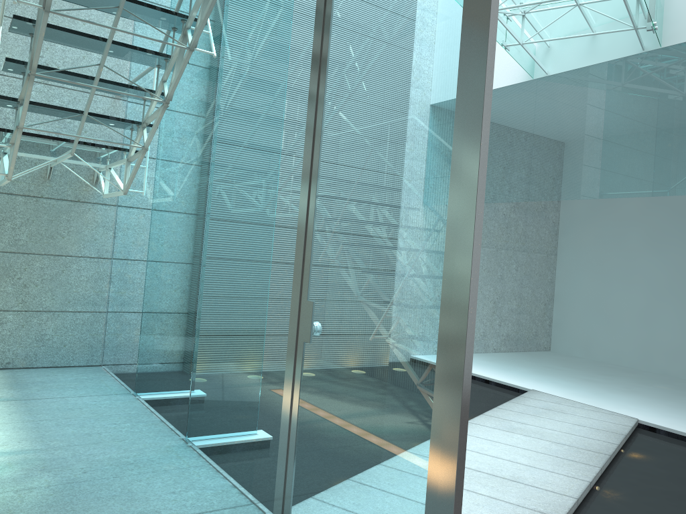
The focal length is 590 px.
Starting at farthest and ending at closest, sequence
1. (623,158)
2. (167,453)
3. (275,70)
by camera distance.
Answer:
(623,158), (167,453), (275,70)

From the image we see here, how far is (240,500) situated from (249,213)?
1.14 metres

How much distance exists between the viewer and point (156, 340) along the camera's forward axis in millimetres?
3417

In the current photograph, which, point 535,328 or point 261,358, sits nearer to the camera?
point 261,358

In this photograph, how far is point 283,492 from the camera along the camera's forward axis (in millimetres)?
2068

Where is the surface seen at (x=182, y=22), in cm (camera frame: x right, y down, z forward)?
(-81, -108, 298)

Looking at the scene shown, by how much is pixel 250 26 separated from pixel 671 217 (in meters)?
5.44

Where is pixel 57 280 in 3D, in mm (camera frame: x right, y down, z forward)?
(-2056, 320, 4283)

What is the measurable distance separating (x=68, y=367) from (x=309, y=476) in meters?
3.03

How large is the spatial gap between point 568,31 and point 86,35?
146 inches

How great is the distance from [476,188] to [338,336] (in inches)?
27.8

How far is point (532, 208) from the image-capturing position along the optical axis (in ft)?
23.7

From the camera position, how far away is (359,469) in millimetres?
1732

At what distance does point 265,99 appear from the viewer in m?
2.49

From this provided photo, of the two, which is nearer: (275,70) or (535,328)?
(275,70)

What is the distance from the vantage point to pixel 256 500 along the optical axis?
2.25 meters

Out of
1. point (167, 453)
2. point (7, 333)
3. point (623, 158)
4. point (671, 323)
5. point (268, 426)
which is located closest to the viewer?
point (268, 426)

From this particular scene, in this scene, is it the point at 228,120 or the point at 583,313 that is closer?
the point at 228,120

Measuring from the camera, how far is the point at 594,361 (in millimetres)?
6835

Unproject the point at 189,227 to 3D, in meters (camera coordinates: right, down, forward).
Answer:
(-0.80, -0.05, 3.12)

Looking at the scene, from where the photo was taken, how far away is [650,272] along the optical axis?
21.3 feet

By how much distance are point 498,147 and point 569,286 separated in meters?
2.72

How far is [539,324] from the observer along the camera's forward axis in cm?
734
